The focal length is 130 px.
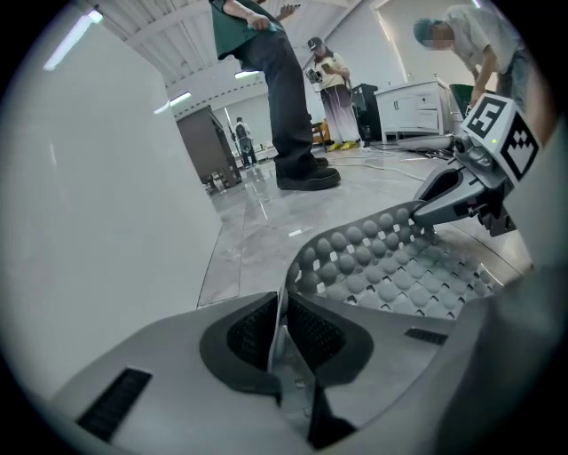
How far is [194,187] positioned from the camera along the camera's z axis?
0.330 meters

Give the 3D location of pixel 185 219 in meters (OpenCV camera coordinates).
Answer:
(-0.206, -0.017, 0.247)

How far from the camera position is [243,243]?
0.310 m

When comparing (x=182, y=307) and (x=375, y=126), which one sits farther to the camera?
(x=375, y=126)

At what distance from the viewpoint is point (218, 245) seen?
334 mm

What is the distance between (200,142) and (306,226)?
47.62 inches

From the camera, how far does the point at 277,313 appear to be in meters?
0.096

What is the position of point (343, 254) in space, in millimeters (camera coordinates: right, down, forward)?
(72, 33, 150)

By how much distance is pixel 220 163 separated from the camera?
1045 mm

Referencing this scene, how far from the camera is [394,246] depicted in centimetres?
14.8

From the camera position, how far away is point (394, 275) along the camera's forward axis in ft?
0.446

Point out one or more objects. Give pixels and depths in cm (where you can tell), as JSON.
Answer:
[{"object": "tub wall", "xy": [106, 178]}, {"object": "thin mat", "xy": [390, 258], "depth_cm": 14.6}]

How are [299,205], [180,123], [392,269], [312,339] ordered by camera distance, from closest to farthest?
[312,339], [392,269], [299,205], [180,123]

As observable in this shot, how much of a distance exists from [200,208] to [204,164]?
962 millimetres

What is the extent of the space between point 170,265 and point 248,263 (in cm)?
13.2

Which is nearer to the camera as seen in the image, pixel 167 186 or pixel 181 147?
pixel 167 186

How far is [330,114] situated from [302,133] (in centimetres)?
142.0

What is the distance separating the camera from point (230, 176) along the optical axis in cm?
111.8
